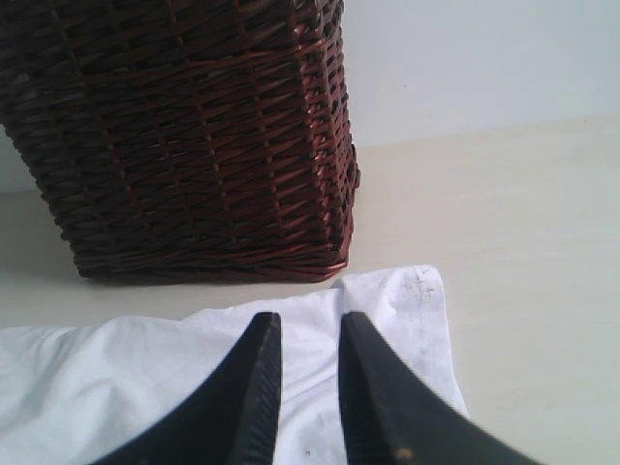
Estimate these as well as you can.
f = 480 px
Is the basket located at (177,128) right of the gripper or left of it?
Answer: left
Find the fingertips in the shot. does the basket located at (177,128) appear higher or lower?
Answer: higher
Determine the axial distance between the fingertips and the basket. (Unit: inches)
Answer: 10.6
